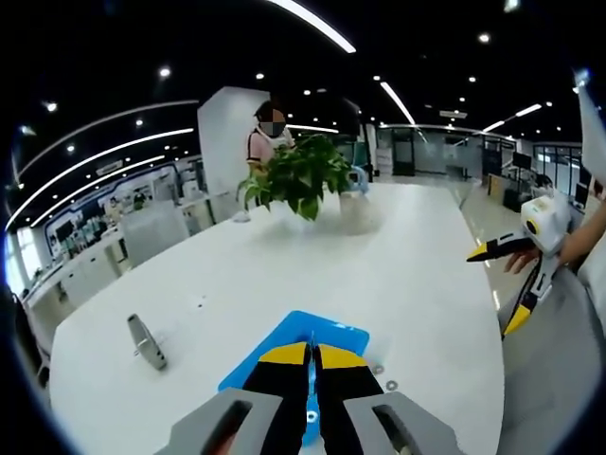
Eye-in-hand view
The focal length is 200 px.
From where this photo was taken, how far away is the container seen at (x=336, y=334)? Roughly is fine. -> 261 mm
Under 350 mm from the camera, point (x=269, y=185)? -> no
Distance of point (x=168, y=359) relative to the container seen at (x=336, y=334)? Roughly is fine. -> 311 mm
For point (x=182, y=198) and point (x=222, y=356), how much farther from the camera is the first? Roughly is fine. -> 2721 mm
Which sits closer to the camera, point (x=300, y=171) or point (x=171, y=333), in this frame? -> point (x=171, y=333)
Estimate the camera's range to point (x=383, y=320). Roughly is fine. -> 309 mm
